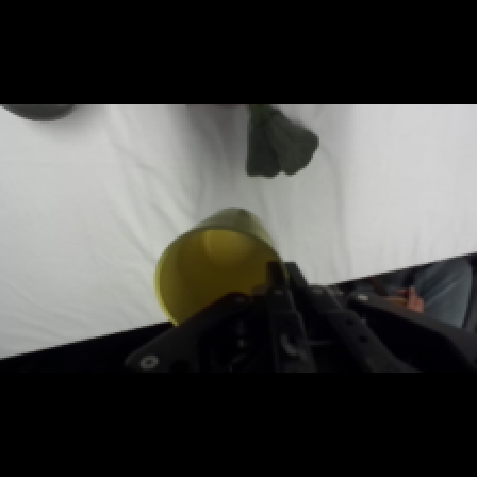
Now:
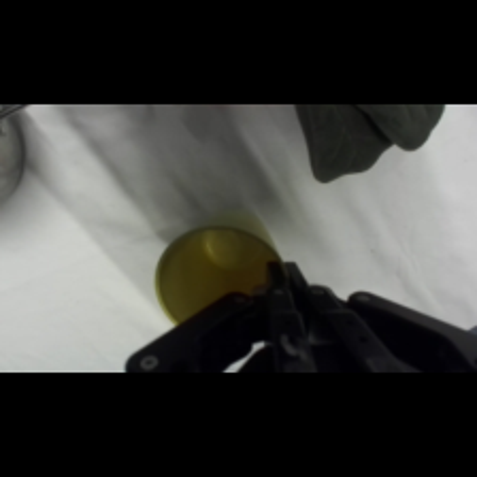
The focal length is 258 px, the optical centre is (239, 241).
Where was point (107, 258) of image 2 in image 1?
[116, 168]
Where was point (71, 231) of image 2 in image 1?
[101, 143]
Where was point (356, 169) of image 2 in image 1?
[266, 174]
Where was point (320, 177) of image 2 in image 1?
[249, 171]
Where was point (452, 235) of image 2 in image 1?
[308, 231]
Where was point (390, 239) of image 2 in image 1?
[276, 221]
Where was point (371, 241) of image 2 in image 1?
[266, 218]
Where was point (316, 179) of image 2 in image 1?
[247, 172]
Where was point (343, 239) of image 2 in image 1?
[252, 211]
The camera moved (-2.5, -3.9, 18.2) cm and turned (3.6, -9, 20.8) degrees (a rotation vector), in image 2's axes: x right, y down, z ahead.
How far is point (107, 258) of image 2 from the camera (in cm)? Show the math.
In image 1: (116, 168)
Lens distortion: small
Without the rotation = (116, 168) rotated by (-3.6, 9, -20.8) degrees = (149, 227)
Parallax in x = 149 - 107 = 42 px
Pixels from centre = 149 - 239 = -90 px
Depth = (focal length * move right - pixels from centre * move ahead) / parallax = (258 * (-2.5) - (-90) * 18.2) / 42 = (-645 - (-1638)) / 42 = 993 / 42 = 23.6 cm
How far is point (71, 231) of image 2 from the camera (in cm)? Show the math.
In image 1: (101, 143)
Lens distortion: small
Without the rotation = (101, 143) rotated by (-3.6, 9, -20.8) degrees = (130, 210)
Parallax in x = 130 - 71 = 59 px
Pixels from centre = 130 - 239 = -109 px
Depth = (focal length * move right - pixels from centre * move ahead) / parallax = (258 * (-2.5) - (-109) * 18.2) / 59 = (-645 - (-1983.8)) / 59 = 1338.8 / 59 = 22.7 cm
